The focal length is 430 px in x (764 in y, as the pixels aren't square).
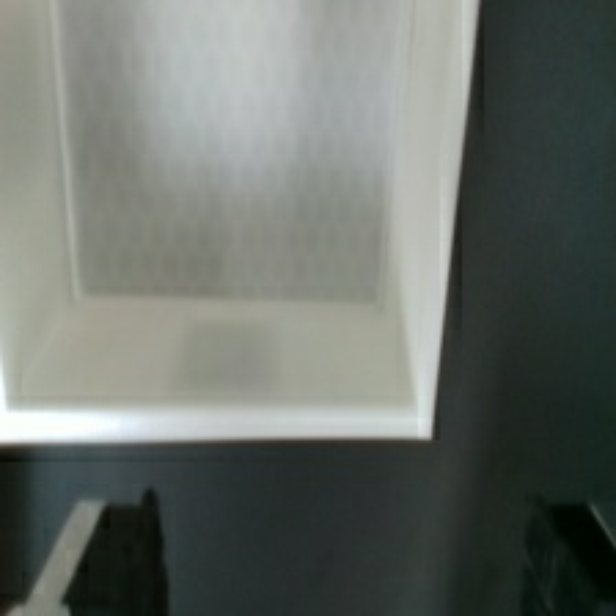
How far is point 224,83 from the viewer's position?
0.128 m

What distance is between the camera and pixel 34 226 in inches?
4.65

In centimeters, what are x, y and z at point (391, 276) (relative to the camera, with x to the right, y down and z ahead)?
(2.6, -0.5, 14.2)

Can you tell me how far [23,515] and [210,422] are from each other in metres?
0.091

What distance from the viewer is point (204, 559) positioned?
6.45 inches

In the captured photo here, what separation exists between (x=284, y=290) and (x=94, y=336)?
0.187 feet

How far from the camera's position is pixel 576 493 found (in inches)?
6.84

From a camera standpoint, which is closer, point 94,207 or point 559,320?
point 94,207

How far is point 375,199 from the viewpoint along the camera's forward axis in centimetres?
14.0

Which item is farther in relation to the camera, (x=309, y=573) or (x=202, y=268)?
(x=309, y=573)

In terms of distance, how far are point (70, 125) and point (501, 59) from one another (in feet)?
0.426

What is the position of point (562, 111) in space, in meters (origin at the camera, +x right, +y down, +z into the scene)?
(0.080, -0.035, 0.140)

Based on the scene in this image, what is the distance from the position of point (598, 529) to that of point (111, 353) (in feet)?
0.383

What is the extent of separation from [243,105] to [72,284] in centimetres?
6.2

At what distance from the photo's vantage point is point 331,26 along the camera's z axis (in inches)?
5.01

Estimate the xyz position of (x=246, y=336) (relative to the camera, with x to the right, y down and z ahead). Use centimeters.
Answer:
(-2.0, 0.6, 13.2)

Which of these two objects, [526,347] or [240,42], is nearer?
[240,42]

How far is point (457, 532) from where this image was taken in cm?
17.2

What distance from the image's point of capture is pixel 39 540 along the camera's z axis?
0.155 metres

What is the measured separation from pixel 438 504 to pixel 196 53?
125mm

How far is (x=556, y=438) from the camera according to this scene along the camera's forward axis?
6.58 inches
